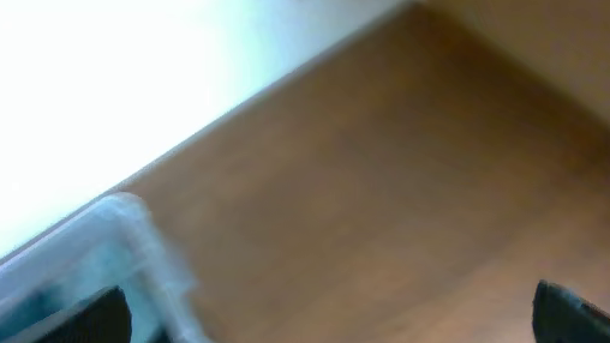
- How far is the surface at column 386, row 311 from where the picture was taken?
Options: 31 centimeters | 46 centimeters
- 46 centimeters
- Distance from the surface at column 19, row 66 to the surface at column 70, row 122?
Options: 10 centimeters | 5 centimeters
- 10 centimeters
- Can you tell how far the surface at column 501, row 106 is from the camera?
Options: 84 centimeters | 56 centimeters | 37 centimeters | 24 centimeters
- 56 centimeters
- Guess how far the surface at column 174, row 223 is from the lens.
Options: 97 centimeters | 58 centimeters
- 58 centimeters
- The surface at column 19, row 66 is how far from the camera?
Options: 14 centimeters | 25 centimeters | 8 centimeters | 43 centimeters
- 43 centimeters
